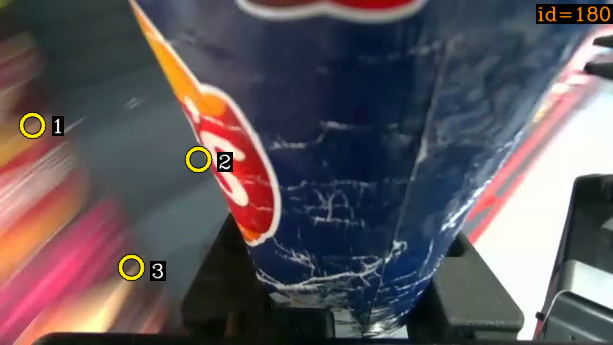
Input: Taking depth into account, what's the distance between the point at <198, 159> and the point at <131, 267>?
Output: Around 0.116 meters
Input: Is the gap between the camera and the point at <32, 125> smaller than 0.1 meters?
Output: No
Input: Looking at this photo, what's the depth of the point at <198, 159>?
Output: Around 0.304 meters
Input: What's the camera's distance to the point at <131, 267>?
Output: Around 0.225 meters
